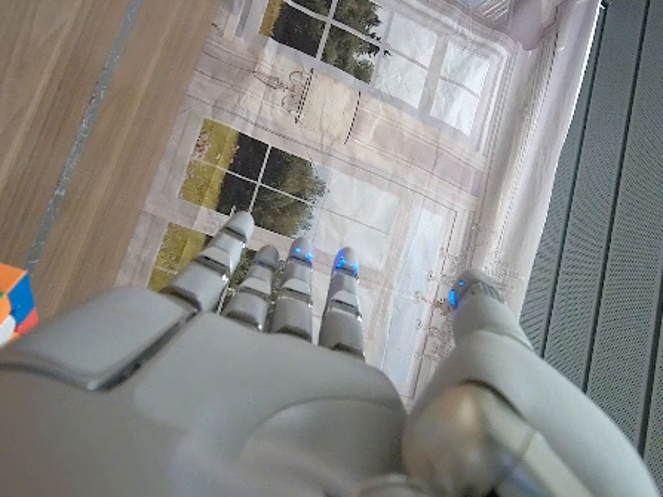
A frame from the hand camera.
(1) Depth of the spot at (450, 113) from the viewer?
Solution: 75 centimeters
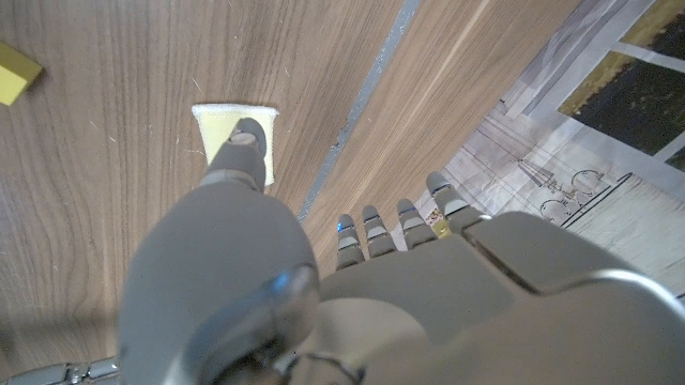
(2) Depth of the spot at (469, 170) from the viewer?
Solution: 45 centimeters
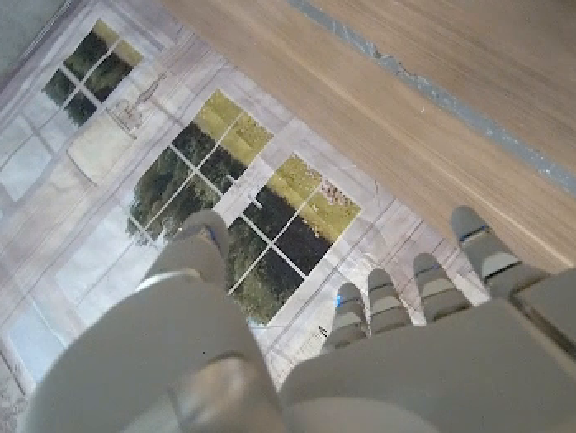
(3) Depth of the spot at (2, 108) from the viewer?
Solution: 84 centimeters
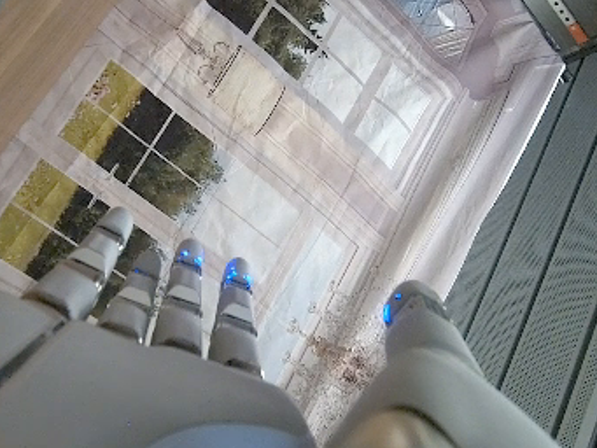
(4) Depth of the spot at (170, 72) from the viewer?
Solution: 66 centimeters
